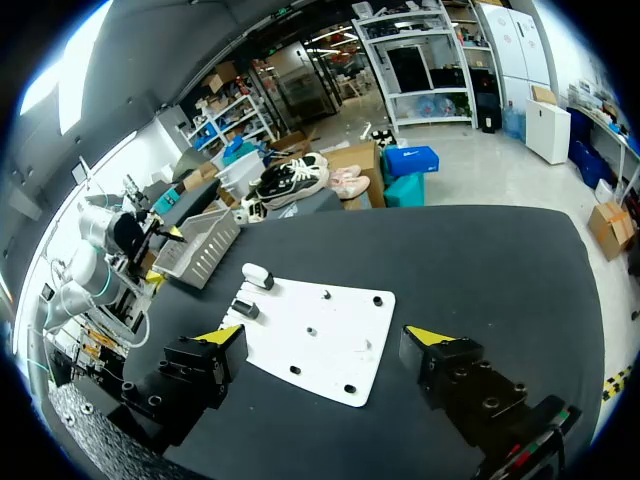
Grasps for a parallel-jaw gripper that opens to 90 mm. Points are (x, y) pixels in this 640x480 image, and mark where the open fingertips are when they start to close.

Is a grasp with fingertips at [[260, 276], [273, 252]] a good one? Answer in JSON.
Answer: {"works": false, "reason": "finger_hits_object"}

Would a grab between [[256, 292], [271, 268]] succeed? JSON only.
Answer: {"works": true}

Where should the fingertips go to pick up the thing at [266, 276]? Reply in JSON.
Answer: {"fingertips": [[252, 291], [269, 267]]}

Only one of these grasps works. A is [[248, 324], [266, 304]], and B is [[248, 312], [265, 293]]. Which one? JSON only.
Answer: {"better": "A", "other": "finger_hits_object"}

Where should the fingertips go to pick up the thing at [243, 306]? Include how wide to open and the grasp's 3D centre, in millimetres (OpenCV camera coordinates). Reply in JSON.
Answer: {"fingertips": [[237, 323], [254, 299]], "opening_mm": 55, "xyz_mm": [-141, 108, 350]}

